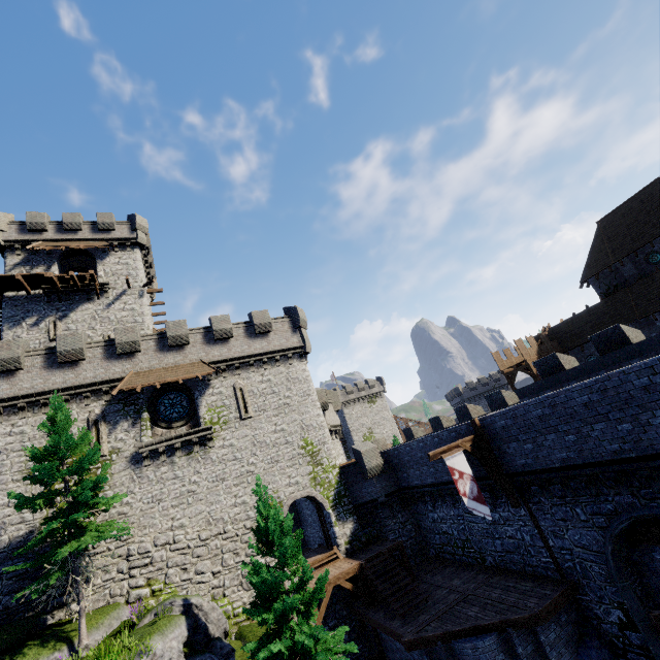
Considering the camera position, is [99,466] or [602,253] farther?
[602,253]

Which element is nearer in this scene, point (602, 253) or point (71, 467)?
point (71, 467)

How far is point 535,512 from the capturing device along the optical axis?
14.5 meters

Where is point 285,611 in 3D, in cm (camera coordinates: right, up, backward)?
(-160, -1004, -1179)

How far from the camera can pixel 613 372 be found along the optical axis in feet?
35.6

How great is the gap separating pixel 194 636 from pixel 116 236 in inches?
1227

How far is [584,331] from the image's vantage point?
34.0 meters

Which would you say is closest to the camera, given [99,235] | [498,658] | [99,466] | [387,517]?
[498,658]

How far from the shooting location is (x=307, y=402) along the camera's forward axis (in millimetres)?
24578

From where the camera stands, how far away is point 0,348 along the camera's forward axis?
742 inches

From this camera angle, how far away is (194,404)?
878 inches

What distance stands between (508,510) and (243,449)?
15355 mm

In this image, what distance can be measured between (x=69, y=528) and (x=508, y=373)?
119 ft

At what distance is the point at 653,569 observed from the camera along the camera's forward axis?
11.8 metres

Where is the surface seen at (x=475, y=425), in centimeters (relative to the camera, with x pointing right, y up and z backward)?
(702, -459, -1587)

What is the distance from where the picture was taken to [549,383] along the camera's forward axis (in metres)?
16.3

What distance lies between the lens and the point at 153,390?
2136 centimetres

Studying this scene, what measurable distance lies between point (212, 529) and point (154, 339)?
1253 centimetres

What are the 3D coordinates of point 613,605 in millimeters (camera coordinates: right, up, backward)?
(10528, -10260, -12273)

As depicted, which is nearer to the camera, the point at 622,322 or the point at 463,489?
the point at 463,489

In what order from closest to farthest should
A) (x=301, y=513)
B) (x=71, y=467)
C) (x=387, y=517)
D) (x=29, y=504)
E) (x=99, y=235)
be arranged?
(x=29, y=504), (x=71, y=467), (x=387, y=517), (x=301, y=513), (x=99, y=235)

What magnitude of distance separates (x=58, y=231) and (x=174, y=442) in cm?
2335

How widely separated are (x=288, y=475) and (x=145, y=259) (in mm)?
26012
